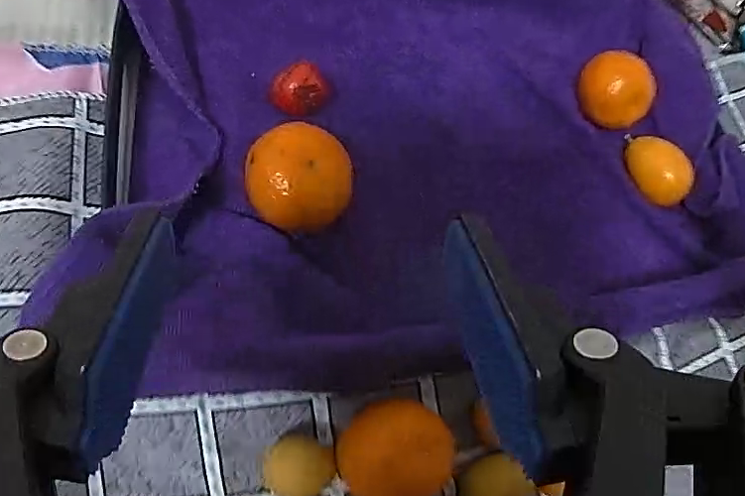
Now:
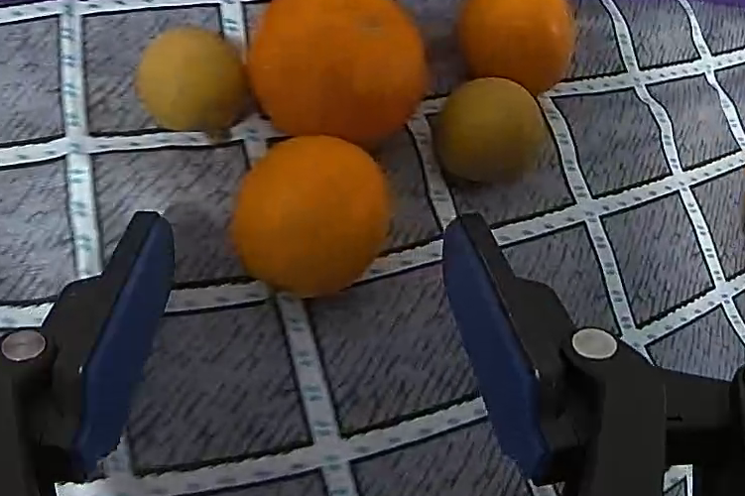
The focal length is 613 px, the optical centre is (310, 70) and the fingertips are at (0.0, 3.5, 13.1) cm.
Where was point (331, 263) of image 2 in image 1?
out of view
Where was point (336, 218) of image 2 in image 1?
out of view
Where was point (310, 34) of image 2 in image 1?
[382, 459]
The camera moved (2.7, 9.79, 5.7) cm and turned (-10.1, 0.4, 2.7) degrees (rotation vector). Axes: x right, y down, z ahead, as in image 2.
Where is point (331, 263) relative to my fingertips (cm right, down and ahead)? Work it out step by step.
Match in image 1: out of view, so can't triangulate
Depth ≈ 11.1 cm
Right of the camera = (x − centre x) × depth ÷ focal length = (331 − 310) × 11.1 ÷ 613 = 0.4 cm
Down from the camera = (y − centre y) × depth ÷ focal length = (263 − 70) × 11.1 ÷ 613 = 3.5 cm
From the fingertips = (right, down, depth) − fingertips = (0.4, 3.5, 11.1) − (0.0, 3.5, 13.1) = (0.4, 0.0, -2.0) cm
Would closing now pinch that exact spot? yes
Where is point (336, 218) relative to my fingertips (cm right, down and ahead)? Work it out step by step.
Match in image 1: out of view, so can't triangulate
Depth ≈ 11.2 cm
Right of the camera = (x − centre x) × depth ÷ focal length = (336 − 310) × 11.2 ÷ 613 = 0.5 cm
Down from the camera = (y − centre y) × depth ÷ focal length = (218 − 70) × 11.2 ÷ 613 = 2.7 cm
From the fingertips = (right, down, depth) − fingertips = (0.5, 2.7, 11.2) − (0.0, 3.5, 13.1) = (0.5, -0.8, -1.9) cm
Would closing now pinch that exact spot? maybe
